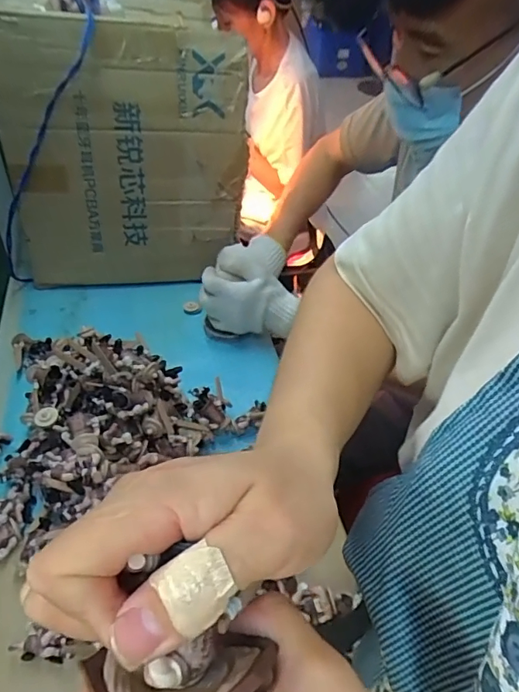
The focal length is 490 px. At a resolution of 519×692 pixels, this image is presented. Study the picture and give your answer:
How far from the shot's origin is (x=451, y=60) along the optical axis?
18.45 inches

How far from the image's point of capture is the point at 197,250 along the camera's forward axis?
0.910m

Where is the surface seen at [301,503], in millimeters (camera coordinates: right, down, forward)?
(14, 54, 166)

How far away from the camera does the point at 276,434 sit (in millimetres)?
226

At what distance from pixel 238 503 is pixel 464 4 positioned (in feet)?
1.550

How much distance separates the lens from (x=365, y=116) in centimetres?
85.8

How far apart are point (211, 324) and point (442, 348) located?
1.925ft

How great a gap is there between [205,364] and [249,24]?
901mm

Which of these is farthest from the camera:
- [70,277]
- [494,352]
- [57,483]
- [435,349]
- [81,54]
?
[70,277]

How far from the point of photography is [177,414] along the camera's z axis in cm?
60.4

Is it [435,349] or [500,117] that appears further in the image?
[435,349]

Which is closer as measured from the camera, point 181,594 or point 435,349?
point 181,594

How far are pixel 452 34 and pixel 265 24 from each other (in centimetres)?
96.3

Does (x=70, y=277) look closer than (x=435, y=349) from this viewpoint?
No

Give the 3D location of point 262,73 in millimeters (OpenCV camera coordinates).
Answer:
(6, -716, 1364)

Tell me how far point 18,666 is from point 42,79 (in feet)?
2.377

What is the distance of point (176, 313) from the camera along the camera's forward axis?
0.880m

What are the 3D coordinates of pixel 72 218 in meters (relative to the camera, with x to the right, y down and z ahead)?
(-0.305, -0.205, 0.815)

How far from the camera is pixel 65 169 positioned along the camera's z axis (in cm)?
77.3

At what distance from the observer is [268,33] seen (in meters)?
1.280

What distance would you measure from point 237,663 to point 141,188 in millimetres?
776

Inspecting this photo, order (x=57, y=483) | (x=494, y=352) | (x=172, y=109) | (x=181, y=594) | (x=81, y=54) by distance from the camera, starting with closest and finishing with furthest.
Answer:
(x=181, y=594), (x=494, y=352), (x=57, y=483), (x=81, y=54), (x=172, y=109)

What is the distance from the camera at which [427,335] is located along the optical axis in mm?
296
